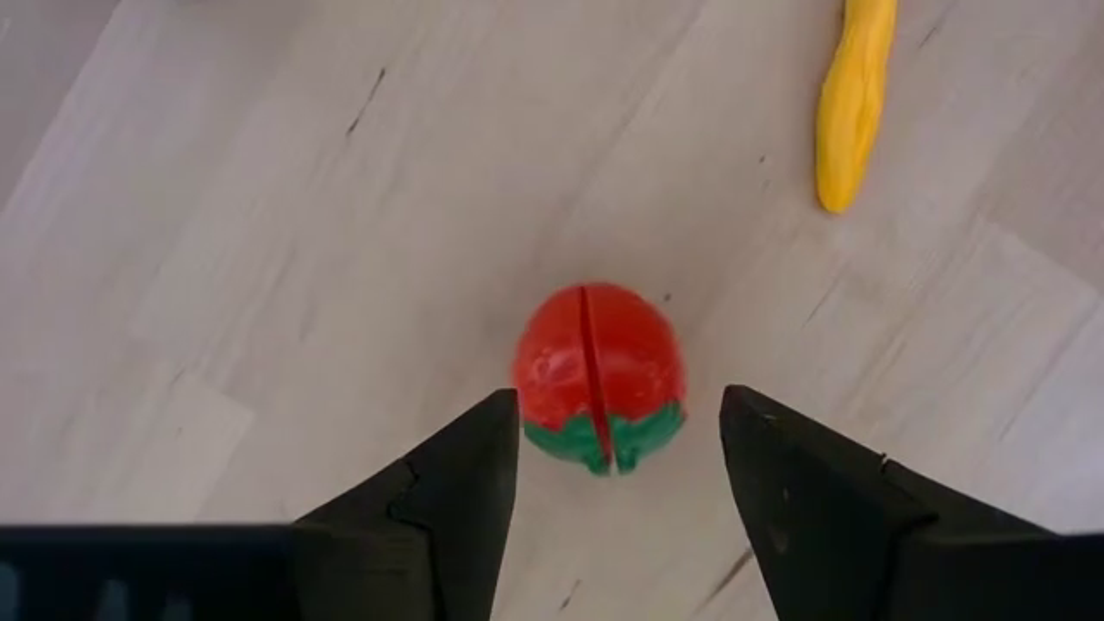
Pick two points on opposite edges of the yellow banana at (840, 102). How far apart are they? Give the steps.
Actual size: about 1.6 cm
Endpoints: (818, 99), (882, 110)
Apparent size = sqrt((882 - 818)^2 + (110 - 99)^2) = 65 px
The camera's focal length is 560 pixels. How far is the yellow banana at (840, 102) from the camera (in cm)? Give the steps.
Depth = focal length * actual size / apparent size = 560 * 1.6 / 65 = 13.8 cm
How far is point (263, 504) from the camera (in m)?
0.153
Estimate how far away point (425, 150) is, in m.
0.150
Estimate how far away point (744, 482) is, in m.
0.081
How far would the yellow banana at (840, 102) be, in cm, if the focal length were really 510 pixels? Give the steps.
Depth = focal length * actual size / apparent size = 510 * 1.6 / 65 = 12.6 cm
